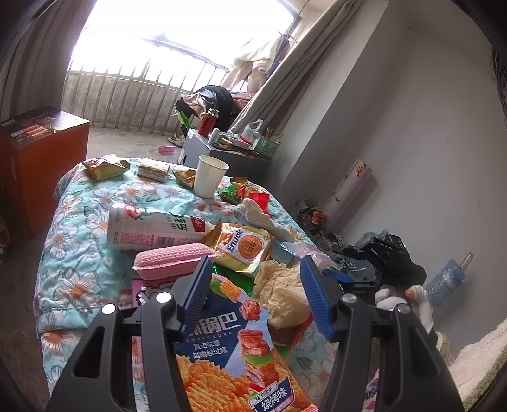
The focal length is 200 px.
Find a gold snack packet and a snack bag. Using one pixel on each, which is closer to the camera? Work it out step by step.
Gold snack packet: pixel (240, 248), depth ≈ 28.6 cm
Snack bag: pixel (231, 365), depth ≈ 13.6 cm
Depths: 13.6 < 28.6
Answer: snack bag
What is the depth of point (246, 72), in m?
1.82
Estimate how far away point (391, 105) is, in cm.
130.3
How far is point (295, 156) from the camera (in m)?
1.44
